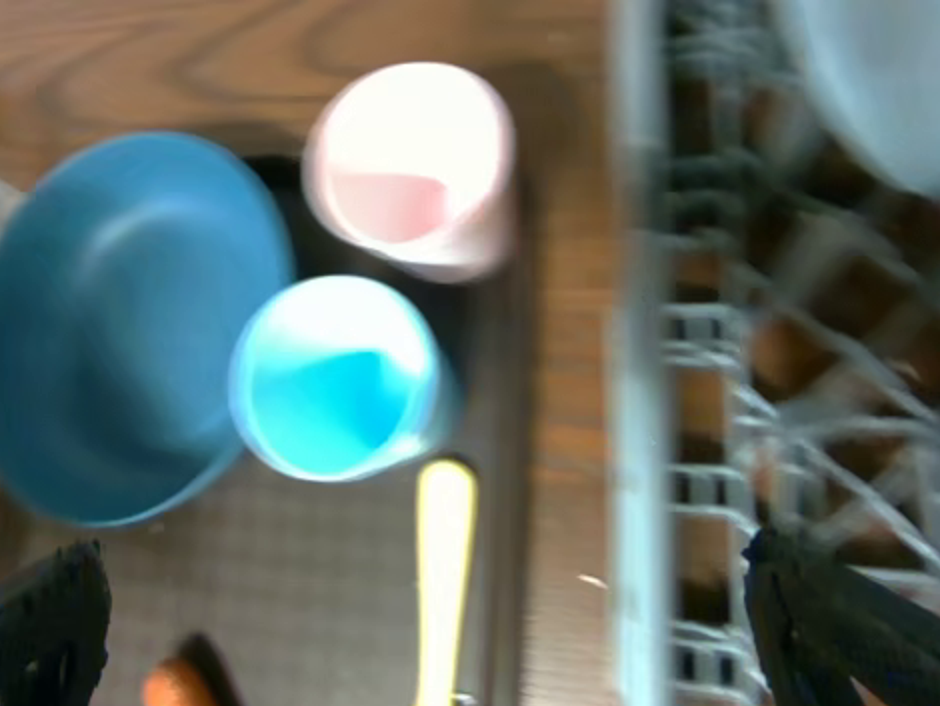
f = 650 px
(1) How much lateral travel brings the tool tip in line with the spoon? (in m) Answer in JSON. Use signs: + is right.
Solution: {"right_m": 0.015}
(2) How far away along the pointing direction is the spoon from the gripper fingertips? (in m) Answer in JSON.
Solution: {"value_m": 0.176}
